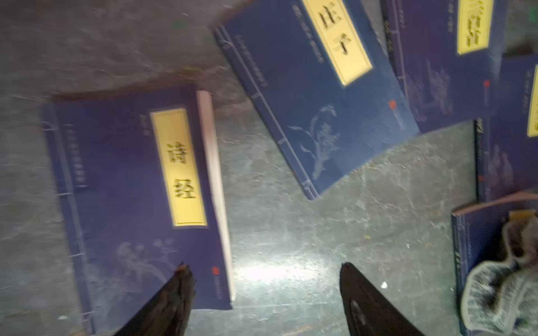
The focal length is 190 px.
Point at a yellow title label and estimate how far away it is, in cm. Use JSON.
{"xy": [327, 12], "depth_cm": 18.1}
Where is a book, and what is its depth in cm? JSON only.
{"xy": [303, 50], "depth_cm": 18.7}
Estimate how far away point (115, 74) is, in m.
0.168
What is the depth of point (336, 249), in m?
0.231
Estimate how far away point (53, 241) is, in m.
0.165
